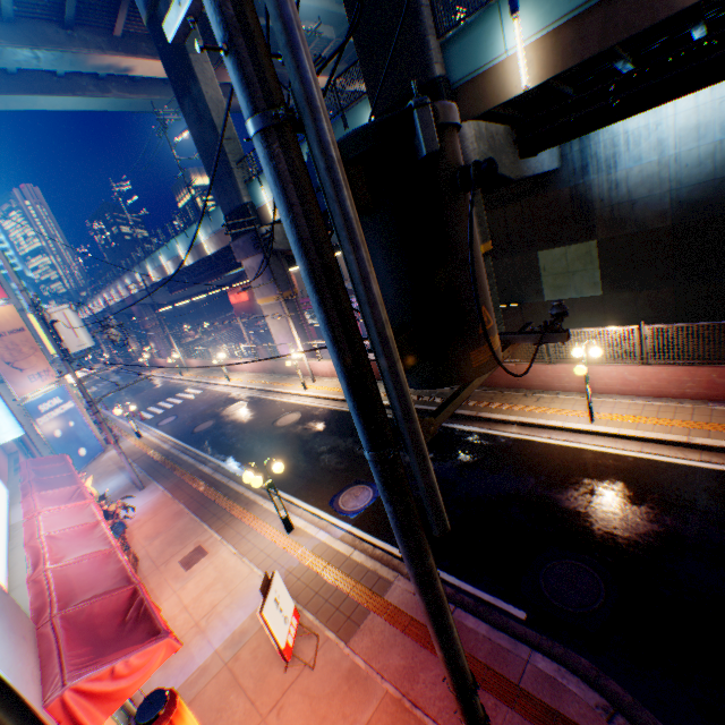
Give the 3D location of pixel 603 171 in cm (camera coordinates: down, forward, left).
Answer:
(-935, 1775, -1179)

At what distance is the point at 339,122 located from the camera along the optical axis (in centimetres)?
1609

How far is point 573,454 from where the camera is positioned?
967 cm

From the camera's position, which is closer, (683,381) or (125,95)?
(683,381)

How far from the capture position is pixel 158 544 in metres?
11.3

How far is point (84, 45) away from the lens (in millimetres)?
23578

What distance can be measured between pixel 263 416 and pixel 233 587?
36.3ft

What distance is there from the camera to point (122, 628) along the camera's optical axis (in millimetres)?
4211

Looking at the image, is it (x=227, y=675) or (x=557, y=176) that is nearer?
(x=227, y=675)

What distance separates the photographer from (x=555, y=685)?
5.23 metres

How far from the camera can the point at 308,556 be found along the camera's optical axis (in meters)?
8.93

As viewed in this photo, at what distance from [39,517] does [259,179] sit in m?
19.8

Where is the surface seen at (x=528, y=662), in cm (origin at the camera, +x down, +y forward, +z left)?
(462, 559, -256)

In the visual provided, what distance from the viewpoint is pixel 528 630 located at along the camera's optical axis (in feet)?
20.2

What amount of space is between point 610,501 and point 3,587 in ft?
33.6

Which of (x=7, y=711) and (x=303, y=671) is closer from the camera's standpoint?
(x=7, y=711)

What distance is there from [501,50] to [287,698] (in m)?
17.1

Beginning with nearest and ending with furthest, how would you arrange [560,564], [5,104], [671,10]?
[560,564], [671,10], [5,104]

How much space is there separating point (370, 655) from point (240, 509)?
6.70m

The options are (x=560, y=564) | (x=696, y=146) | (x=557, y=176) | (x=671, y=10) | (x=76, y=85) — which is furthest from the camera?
(x=76, y=85)

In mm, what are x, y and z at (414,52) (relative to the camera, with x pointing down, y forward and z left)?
(-10477, 12258, -1743)

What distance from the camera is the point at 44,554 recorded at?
5.53 meters

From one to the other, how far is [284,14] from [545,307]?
23.9 metres
